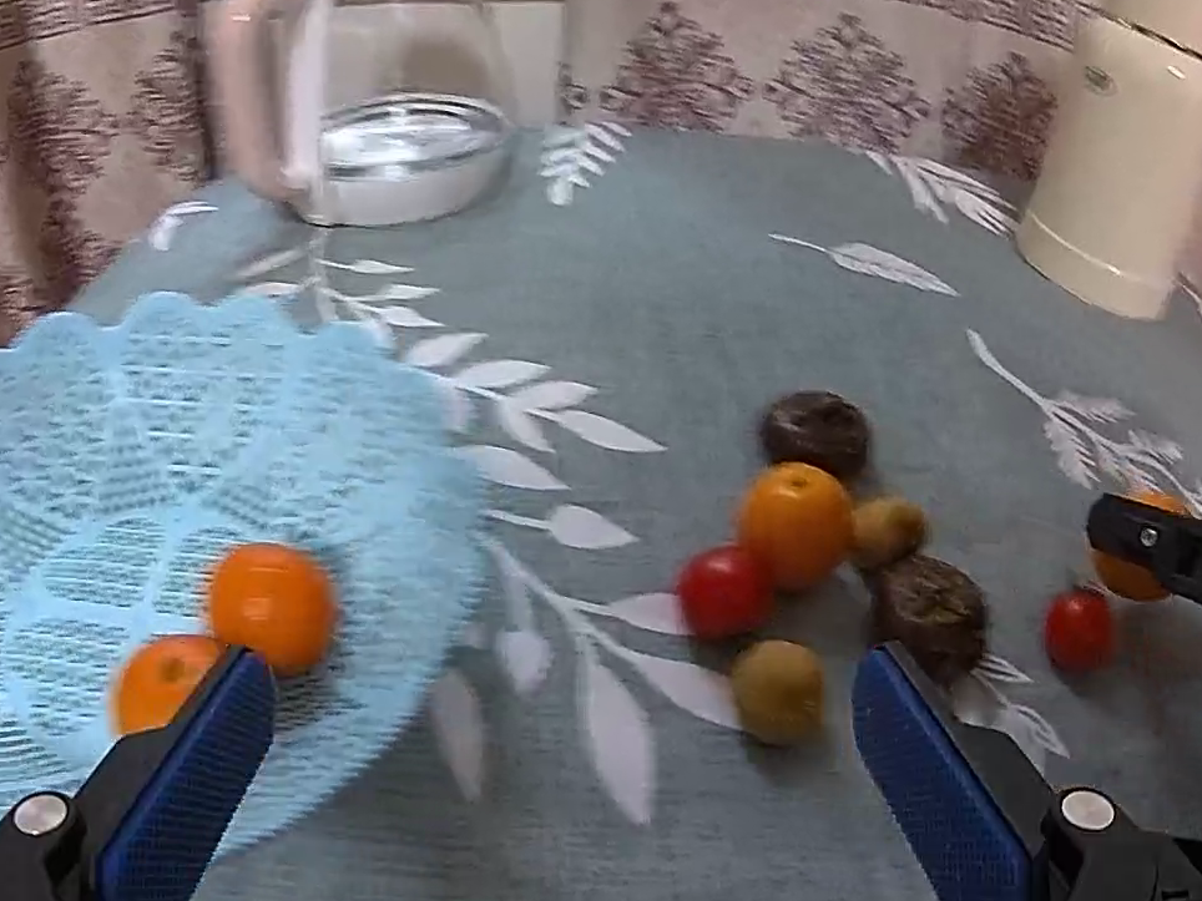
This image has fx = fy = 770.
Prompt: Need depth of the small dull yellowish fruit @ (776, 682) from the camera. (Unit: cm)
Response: 18.7 centimeters

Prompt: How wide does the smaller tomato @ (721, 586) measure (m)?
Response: 0.027 meters

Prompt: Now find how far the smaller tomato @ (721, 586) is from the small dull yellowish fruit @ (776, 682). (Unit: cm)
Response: 3.5 centimeters

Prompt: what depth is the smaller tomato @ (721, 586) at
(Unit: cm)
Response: 21.2 centimeters

